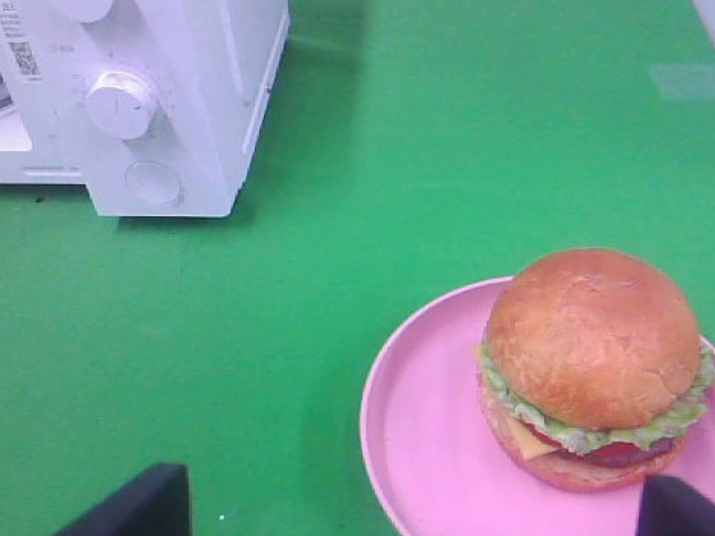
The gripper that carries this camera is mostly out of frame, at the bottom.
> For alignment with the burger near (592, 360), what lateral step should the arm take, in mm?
right by 76
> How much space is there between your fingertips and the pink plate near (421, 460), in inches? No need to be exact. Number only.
11
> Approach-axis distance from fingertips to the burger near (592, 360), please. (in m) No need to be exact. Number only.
0.19
